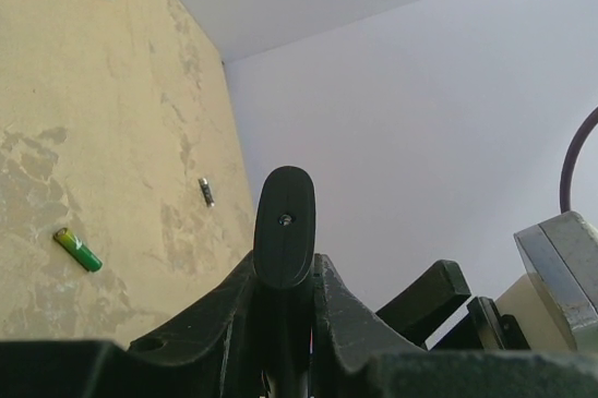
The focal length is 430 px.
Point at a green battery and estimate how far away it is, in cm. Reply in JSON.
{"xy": [63, 237], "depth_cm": 30.3}
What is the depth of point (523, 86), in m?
0.854
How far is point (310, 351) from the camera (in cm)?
11.3
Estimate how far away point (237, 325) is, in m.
0.089
